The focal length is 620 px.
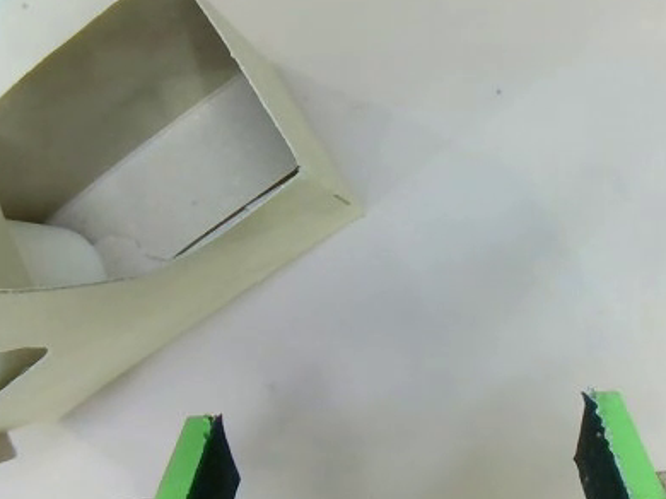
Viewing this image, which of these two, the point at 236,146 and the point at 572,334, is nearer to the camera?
the point at 572,334

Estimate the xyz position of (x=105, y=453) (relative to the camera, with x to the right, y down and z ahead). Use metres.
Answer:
(-0.107, 0.093, 0.263)

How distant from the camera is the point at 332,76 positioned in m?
0.254

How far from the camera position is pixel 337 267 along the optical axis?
24.6 cm

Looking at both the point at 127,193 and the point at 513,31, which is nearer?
the point at 513,31

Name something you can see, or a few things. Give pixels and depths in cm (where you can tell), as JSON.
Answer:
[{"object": "table", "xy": [617, 94], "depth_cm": 22.6}, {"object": "carrier", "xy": [123, 318]}]

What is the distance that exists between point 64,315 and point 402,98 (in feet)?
0.510

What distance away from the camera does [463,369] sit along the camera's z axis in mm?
231

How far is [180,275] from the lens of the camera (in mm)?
187

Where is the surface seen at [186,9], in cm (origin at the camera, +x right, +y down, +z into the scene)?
(-5.1, -8.1, 19.8)

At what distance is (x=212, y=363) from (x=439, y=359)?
0.094m

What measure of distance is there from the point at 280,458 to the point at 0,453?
15.6cm

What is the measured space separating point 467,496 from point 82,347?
153 millimetres

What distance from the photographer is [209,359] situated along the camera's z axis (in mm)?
255

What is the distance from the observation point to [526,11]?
0.237 m

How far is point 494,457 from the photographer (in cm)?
22.5

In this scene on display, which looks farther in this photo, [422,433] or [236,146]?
[236,146]

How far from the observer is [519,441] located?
0.732 ft
